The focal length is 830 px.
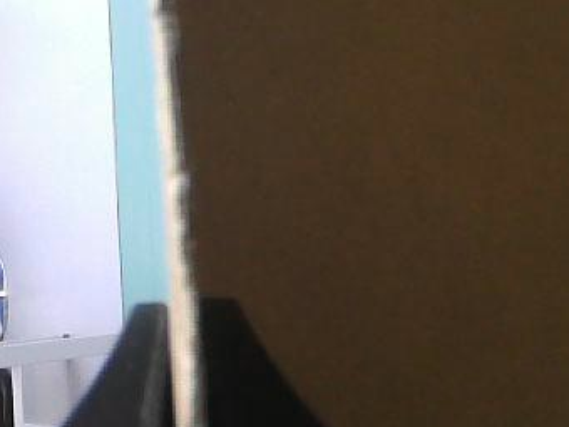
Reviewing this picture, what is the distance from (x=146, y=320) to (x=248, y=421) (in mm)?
27

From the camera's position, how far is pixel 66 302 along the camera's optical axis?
2.895m

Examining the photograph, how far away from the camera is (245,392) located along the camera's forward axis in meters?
0.092

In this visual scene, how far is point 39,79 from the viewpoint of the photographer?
308.6 cm

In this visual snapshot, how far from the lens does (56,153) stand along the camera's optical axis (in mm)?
2958

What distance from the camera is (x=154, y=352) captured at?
0.100 meters

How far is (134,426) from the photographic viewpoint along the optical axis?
0.276ft

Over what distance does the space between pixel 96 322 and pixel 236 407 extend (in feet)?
8.851

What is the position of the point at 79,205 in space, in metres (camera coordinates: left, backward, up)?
(0.704, -2.799, 0.026)

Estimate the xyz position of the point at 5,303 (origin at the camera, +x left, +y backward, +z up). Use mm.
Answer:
(1161, -3395, -382)

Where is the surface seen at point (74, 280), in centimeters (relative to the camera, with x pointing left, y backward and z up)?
(72.4, -282.6, -23.5)

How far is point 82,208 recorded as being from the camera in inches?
109.20

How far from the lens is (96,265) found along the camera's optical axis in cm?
269.0

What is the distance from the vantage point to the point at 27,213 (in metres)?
3.187
